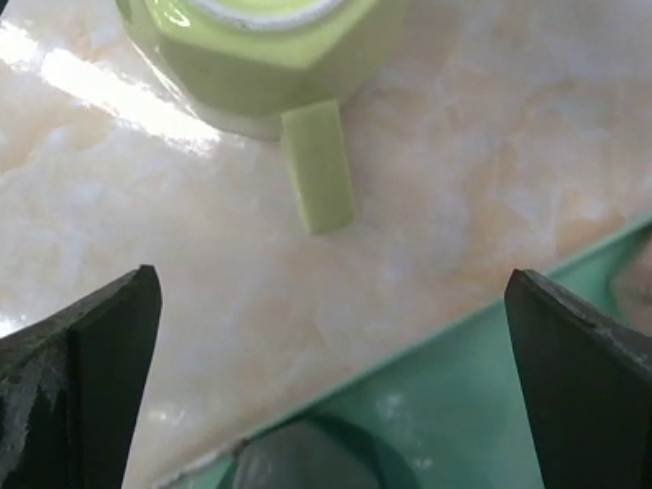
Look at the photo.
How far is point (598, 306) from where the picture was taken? about 26.1 centimetres
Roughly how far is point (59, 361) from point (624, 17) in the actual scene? about 24.8 centimetres
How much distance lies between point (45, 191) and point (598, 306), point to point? about 22.1 centimetres
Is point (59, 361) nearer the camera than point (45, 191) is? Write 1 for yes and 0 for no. 1
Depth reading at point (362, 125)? about 24.7 centimetres
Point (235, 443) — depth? about 25.6 centimetres
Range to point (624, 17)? about 25.2 centimetres
